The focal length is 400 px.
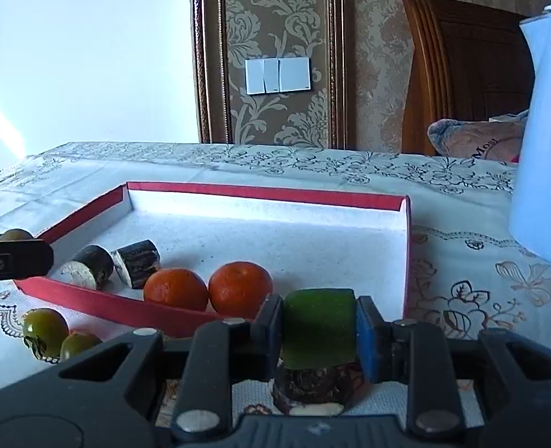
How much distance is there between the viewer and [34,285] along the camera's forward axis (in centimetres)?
28.7

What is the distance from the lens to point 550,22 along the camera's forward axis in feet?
0.84

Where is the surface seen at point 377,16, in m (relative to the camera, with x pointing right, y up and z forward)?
(0.292, 0.614, 1.073)

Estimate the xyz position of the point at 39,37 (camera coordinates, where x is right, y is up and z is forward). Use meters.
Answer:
(-0.604, 0.451, 0.820)

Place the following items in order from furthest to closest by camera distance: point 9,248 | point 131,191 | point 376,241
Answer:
1. point 131,191
2. point 376,241
3. point 9,248

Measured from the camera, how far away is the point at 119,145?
776 millimetres

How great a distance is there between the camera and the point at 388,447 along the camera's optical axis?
0.167 ft

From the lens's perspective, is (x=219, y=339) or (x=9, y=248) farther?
(x=9, y=248)

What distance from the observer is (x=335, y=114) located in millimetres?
1092

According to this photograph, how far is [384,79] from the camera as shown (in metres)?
1.15

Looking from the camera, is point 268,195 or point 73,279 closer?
point 73,279

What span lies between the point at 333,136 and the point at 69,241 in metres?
0.87

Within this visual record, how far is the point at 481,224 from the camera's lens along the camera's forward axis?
37.4cm

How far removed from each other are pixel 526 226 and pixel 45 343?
402 mm

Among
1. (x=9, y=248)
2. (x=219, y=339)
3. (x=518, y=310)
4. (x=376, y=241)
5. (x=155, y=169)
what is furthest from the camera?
(x=155, y=169)

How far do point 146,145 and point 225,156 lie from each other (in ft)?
0.65

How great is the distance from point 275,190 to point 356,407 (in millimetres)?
243

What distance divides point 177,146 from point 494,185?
1.762 feet

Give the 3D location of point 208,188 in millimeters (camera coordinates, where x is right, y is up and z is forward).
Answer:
(-70, 36, 419)

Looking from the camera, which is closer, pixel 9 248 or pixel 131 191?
pixel 9 248

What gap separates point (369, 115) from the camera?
1.18 meters

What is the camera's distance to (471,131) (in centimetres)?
99.1

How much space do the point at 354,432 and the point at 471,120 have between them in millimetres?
1288
